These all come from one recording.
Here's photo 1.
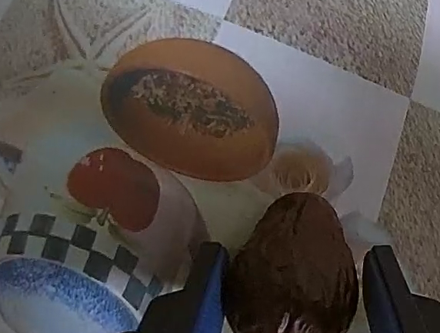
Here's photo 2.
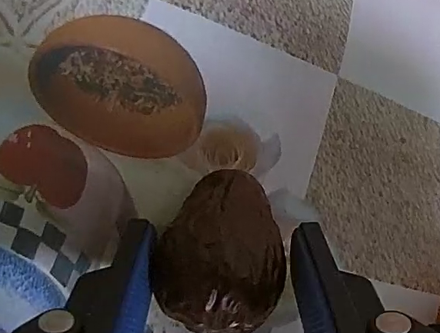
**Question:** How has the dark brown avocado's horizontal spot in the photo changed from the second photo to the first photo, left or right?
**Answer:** Right.

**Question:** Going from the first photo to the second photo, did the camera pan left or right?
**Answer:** Right.

